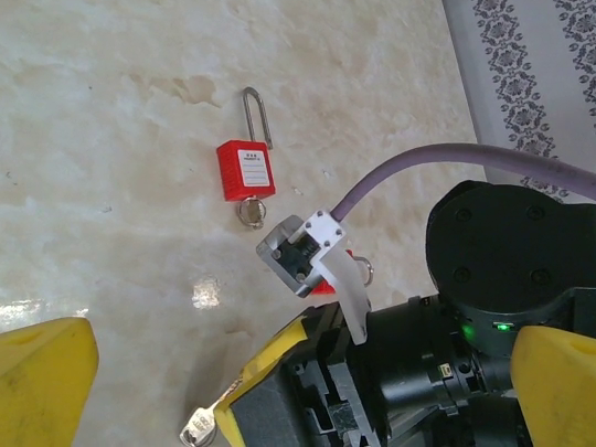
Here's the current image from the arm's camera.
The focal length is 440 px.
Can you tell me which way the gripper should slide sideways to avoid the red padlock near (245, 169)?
right
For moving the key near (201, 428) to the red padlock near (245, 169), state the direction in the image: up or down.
up
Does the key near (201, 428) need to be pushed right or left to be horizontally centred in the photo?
right
